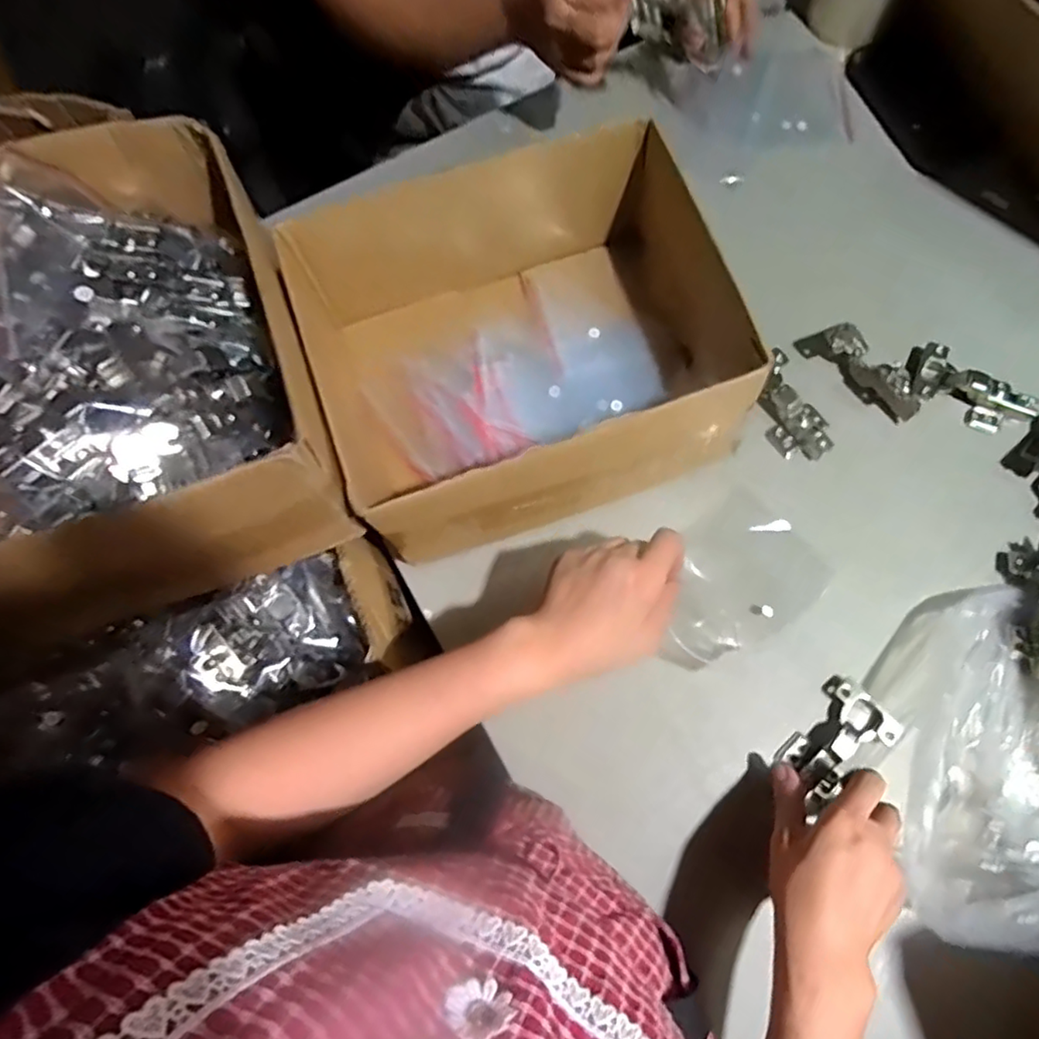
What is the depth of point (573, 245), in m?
0.453
